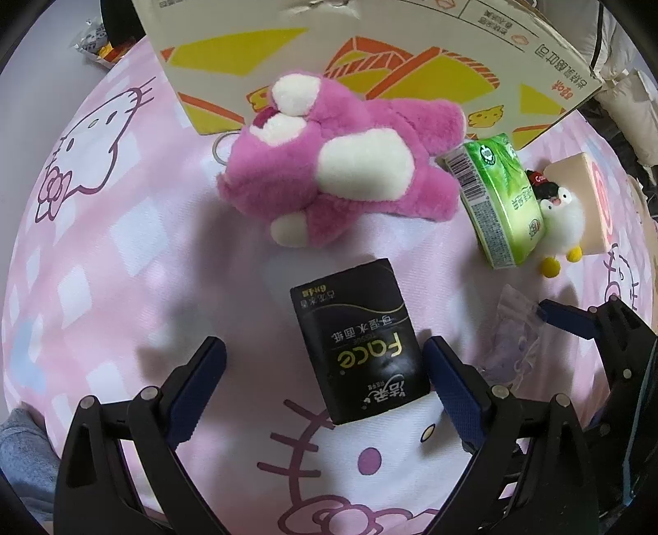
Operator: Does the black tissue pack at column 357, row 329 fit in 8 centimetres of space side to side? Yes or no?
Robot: yes
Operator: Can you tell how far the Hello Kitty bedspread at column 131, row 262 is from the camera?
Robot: 11.3 centimetres
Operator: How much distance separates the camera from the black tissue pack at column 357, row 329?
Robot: 9.9 centimetres
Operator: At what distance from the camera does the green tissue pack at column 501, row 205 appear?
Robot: 10.8 centimetres
